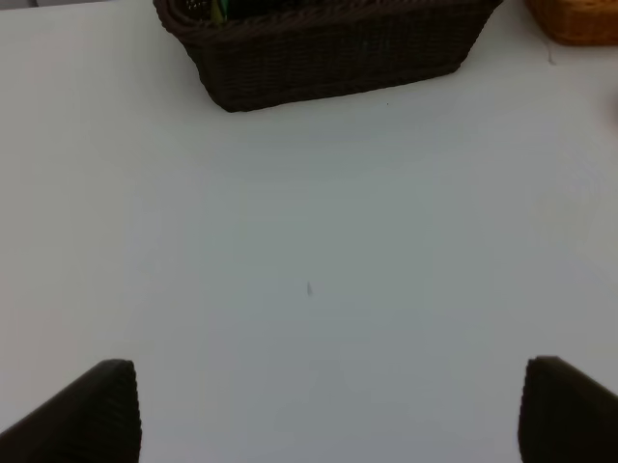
The separation between the fingertips and the dark basket at (305, 48) measures 396 millimetres.
